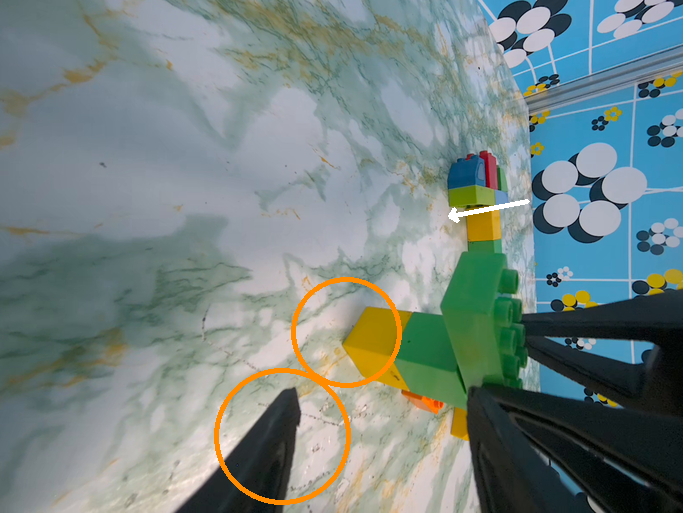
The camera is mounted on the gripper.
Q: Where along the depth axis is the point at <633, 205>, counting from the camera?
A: It's about 539 mm away.
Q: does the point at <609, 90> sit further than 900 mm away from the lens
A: no
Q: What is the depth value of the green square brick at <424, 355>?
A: Estimated at 151 mm.
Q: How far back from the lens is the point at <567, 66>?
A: Its depth is about 546 mm.
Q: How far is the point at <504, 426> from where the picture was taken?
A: 72 mm from the camera.
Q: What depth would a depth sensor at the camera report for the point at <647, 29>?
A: That's 435 mm.
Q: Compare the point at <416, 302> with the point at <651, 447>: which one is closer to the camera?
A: That would be the point at <651, 447>.
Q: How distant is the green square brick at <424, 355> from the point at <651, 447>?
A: ~88 mm
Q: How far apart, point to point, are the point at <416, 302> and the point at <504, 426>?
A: I get 182 mm.
